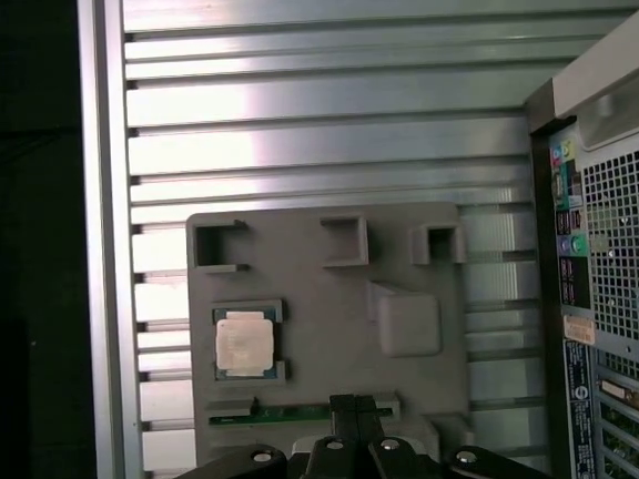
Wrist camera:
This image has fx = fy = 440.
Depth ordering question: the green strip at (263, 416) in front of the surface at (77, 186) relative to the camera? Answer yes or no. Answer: Yes.
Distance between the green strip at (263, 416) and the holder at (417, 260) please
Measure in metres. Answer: 0.166m.
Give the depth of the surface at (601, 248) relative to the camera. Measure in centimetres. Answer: 28.4cm.
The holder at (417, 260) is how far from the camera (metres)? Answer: 0.330m.
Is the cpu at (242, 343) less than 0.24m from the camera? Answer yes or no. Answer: No.
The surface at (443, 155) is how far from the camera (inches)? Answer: 14.2in.
